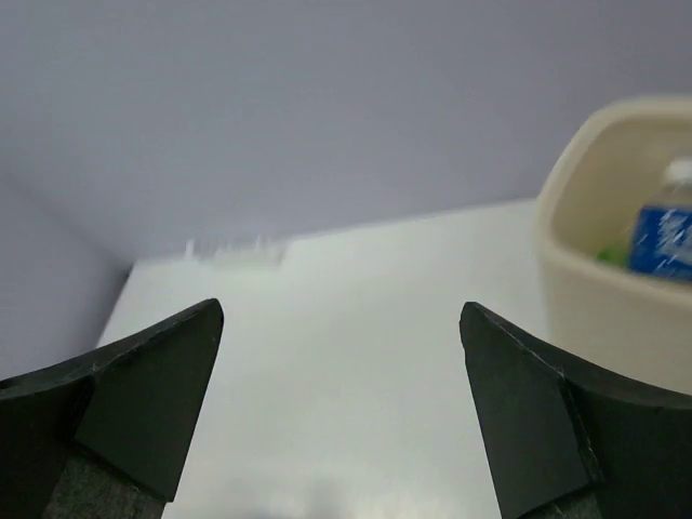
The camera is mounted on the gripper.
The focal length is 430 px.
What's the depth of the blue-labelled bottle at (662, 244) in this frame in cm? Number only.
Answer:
43.1
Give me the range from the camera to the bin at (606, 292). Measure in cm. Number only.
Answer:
31.1
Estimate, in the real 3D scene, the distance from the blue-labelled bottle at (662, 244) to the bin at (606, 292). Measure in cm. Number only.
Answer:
18.1
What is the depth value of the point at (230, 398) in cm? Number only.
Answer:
67.5
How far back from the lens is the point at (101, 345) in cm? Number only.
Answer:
86.6
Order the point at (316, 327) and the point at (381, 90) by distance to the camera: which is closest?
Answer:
point at (381, 90)
